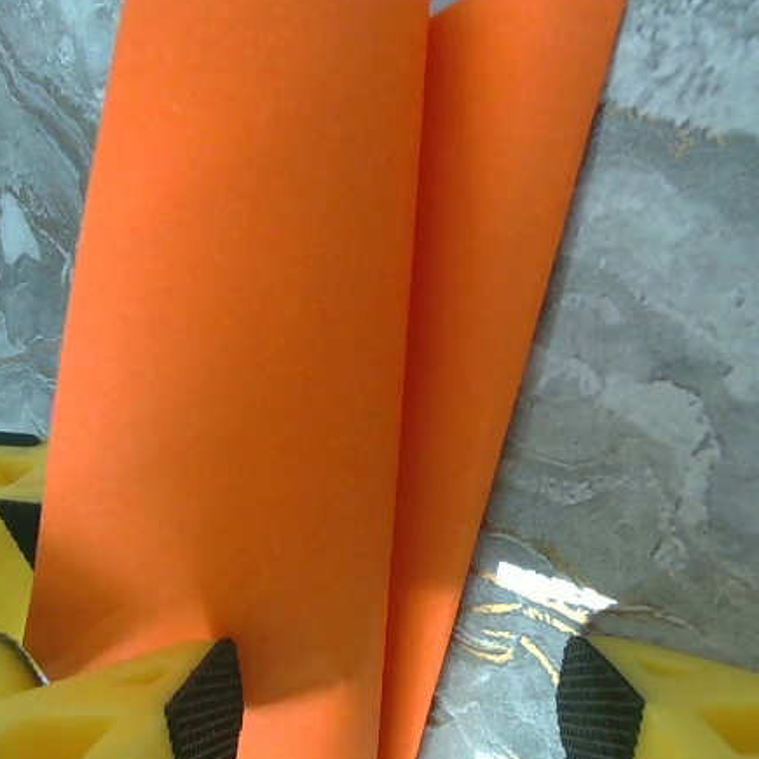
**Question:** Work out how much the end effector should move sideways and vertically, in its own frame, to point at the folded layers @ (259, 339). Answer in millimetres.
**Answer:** 17 millimetres left, 45 millimetres up

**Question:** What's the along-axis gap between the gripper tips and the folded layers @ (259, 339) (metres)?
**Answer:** 0.006 metres

